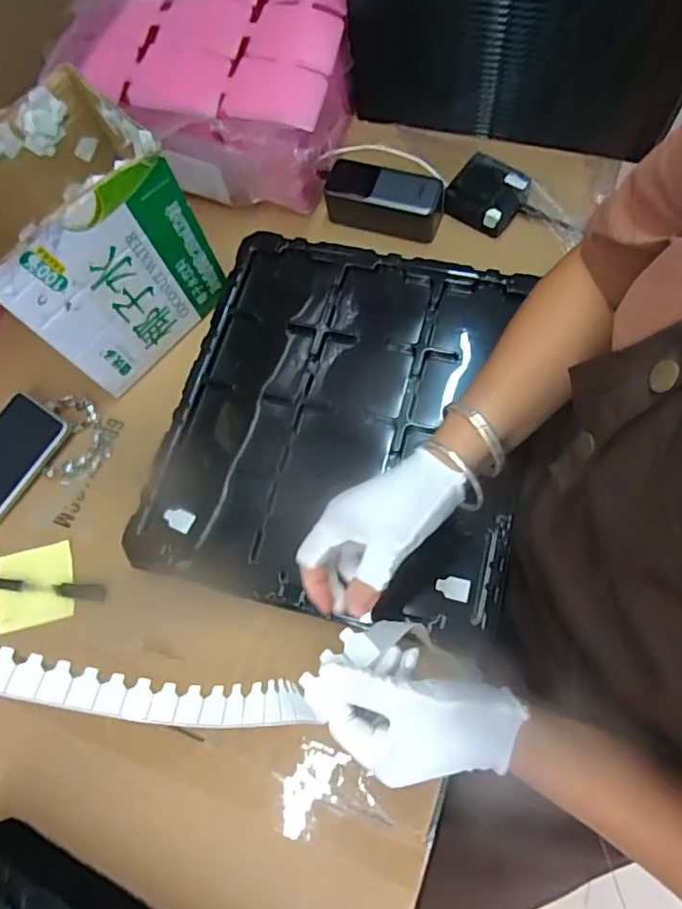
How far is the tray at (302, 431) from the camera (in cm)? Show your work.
Edges: (168, 425), (518, 484)
True span ≈ 34.9 cm
Span in pixels = √((518 − 168)² + (484 − 425)²) = 355 px
Focal length ≈ 560 px
Depth = focal length × true span ÷ span in pixels = 560 × 34.9 ÷ 355 = 55.1 cm
